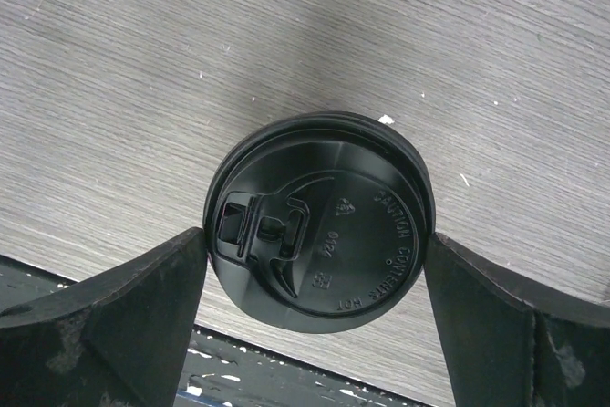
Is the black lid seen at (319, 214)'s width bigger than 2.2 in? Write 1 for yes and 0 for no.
1

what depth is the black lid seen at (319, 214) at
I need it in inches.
roughly 5.5 in

